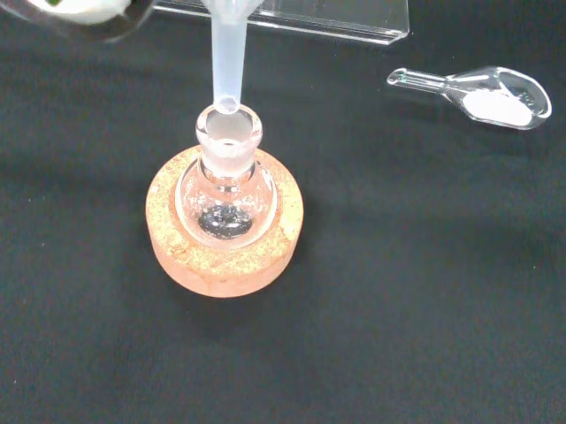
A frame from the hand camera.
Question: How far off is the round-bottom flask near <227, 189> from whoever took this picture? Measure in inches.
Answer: Somewhere near 9.5 inches.

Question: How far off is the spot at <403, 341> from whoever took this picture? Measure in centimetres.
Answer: Looks like 27.8 centimetres.

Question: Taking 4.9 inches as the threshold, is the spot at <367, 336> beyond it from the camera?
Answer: yes

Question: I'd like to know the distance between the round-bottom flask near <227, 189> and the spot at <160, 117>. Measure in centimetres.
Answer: Approximately 10.7 centimetres.

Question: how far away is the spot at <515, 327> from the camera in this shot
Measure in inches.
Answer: That's 11.4 inches.

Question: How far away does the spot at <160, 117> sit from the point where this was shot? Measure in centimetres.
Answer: That's 32.5 centimetres.

